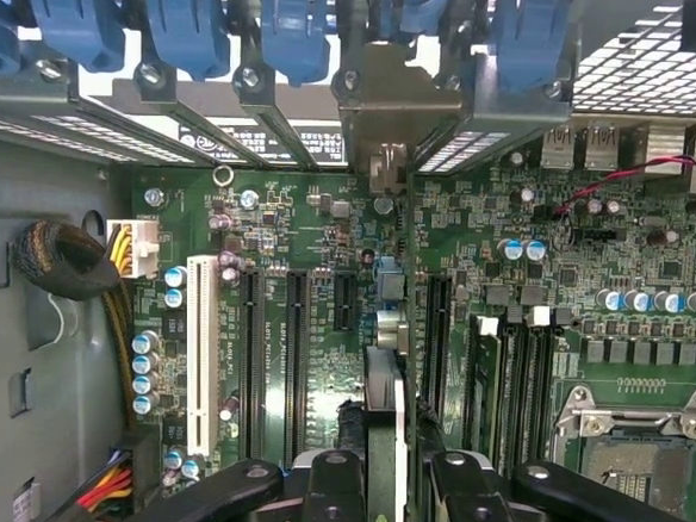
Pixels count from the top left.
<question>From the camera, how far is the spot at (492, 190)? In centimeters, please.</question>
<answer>20.3</answer>
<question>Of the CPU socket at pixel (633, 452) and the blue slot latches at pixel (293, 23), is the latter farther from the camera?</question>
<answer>No</answer>
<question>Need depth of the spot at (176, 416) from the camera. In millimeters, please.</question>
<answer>211</answer>
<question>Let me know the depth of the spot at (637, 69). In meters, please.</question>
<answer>0.122</answer>
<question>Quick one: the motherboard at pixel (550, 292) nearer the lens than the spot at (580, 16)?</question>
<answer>No</answer>
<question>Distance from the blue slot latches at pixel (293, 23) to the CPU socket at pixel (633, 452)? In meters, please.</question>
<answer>0.228</answer>
